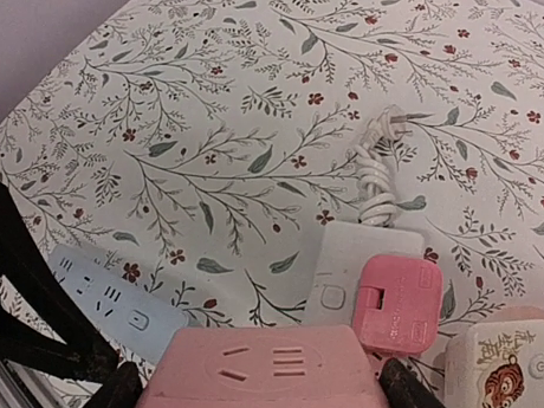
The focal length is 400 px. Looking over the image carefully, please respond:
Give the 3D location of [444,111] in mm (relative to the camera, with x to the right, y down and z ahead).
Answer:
(174, -90, 374)

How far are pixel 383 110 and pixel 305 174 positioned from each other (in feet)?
0.349

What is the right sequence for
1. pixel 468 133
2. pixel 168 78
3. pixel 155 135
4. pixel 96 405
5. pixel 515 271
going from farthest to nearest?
pixel 168 78
pixel 155 135
pixel 468 133
pixel 515 271
pixel 96 405

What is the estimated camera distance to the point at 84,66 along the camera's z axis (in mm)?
509

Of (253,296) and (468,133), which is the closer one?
(253,296)

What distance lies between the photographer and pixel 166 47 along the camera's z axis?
493 millimetres

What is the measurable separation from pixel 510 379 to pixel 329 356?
14.9 centimetres

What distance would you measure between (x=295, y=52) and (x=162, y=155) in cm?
19.3

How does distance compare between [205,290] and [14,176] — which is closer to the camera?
[205,290]

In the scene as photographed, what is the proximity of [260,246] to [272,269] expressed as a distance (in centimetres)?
2.3

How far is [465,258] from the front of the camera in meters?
0.303

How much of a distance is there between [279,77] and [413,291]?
279mm

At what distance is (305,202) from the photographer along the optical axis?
35.2 cm

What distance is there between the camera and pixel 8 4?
1.475 ft

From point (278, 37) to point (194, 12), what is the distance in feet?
0.494

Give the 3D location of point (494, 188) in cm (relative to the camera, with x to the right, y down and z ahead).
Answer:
(20.1, -1.1, 32.6)

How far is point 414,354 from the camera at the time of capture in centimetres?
23.7

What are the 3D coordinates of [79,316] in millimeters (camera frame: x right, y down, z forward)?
(-62, 37, 118)

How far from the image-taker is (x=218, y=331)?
0.119 meters

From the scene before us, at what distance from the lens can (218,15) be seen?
50.9 cm

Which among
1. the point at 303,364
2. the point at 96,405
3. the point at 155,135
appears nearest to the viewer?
the point at 96,405

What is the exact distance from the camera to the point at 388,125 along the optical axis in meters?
0.346

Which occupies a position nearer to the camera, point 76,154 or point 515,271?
point 515,271
